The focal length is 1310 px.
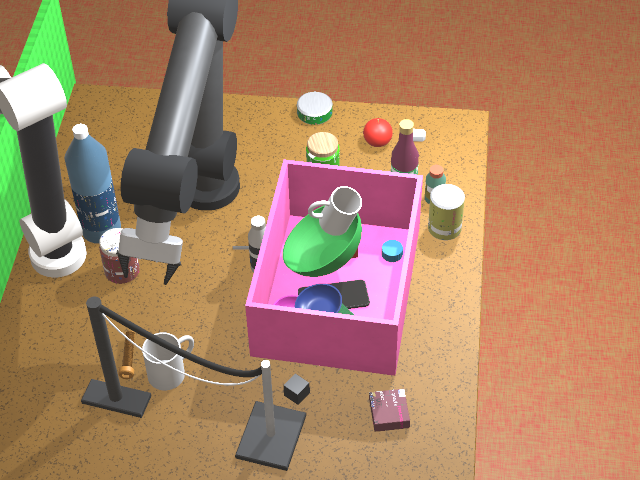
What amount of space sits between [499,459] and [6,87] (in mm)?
1641

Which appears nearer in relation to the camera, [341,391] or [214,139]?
[341,391]

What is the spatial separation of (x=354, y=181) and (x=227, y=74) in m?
1.59

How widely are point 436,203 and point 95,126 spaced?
34.21 inches

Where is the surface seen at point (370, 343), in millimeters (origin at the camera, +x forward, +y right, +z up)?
(2585, 99, -204)

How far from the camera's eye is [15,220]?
2851 millimetres

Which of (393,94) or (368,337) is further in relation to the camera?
(393,94)

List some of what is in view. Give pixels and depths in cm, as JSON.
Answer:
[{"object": "block", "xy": [296, 389], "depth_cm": 259.2}, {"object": "can", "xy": [446, 211], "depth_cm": 280.8}]

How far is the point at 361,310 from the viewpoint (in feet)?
9.05

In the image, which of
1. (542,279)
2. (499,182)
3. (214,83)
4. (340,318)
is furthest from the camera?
(499,182)

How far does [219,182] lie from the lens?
2.94 metres

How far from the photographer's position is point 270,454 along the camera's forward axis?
252.2 cm

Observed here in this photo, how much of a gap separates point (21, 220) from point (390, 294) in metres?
0.79

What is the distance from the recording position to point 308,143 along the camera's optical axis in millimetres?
2916

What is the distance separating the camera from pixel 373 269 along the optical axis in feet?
9.29

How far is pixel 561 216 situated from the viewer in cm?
388.0

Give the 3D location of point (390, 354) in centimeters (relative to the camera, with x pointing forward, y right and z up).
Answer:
(260.2, 14.0, -22.7)

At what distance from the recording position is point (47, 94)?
2.39 m
